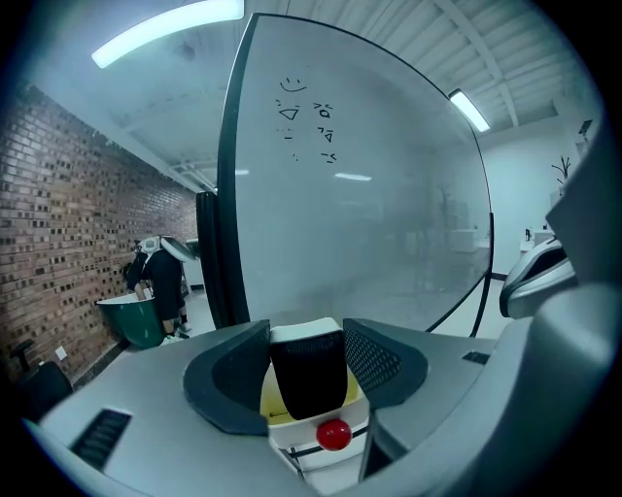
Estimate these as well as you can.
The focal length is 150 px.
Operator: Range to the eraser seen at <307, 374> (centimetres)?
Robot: 9 centimetres
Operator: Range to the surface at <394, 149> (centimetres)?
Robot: 21 centimetres
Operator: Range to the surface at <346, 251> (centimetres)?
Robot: 19 centimetres
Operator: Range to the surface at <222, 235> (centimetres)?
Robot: 14 centimetres
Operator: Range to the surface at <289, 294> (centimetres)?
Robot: 17 centimetres
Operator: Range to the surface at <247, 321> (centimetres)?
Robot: 16 centimetres
